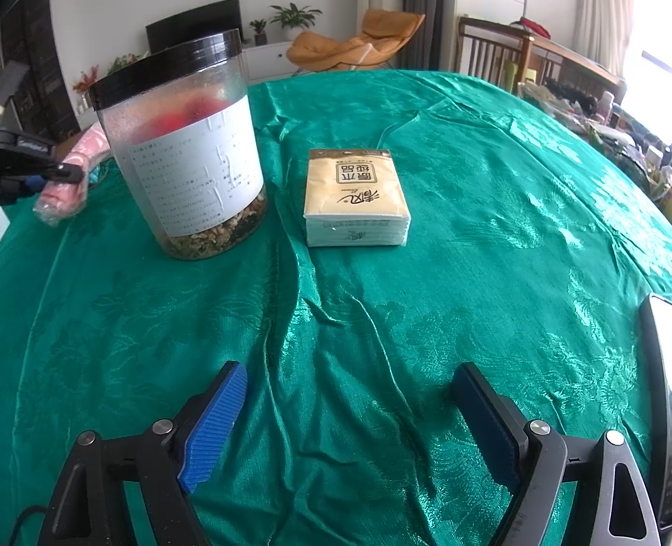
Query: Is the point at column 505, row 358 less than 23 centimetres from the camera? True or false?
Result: true
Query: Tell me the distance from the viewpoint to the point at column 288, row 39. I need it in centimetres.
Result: 203.8 centimetres
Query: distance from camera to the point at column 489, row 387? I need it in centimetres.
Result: 8.5 centimetres
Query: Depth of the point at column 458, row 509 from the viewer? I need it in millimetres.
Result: 76 millimetres
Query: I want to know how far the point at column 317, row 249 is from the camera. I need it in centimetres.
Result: 16.3 centimetres
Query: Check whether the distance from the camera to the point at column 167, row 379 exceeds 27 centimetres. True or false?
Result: false
